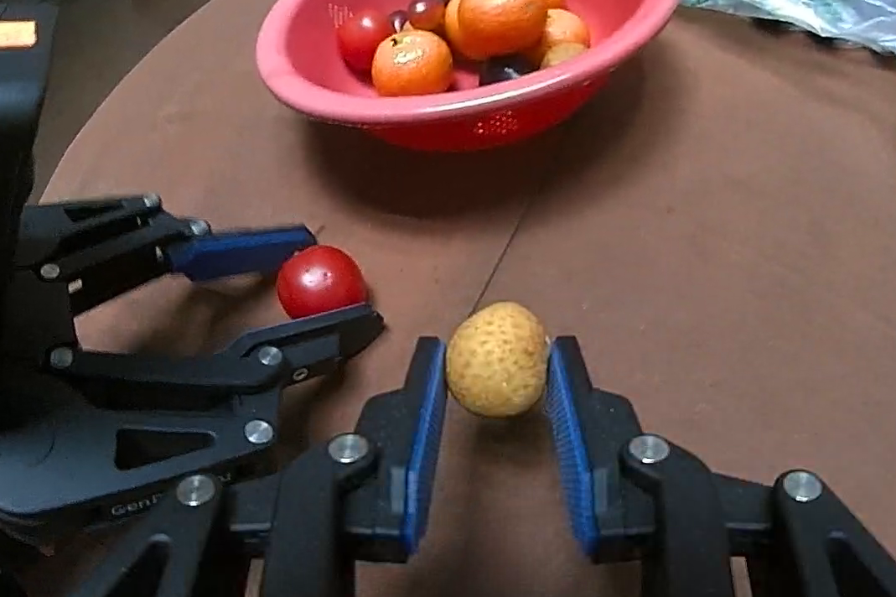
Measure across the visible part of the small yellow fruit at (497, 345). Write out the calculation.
Actual size ≈ 2.7 cm
Edge pixels: (492, 417), (500, 303)
Size in the image = √((500 − 492)² + (417 − 303)²) = 114 px
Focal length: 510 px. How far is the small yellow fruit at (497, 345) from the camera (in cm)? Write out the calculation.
Depth = focal length × actual size ÷ size in the image = 510 × 2.7 ÷ 114 = 12.1 cm
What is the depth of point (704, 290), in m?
0.167
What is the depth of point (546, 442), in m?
0.147
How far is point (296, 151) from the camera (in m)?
0.246
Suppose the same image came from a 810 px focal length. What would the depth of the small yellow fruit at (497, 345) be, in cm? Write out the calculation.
Depth = focal length × actual size ÷ size in the image = 810 × 2.7 ÷ 114 = 19.2 cm
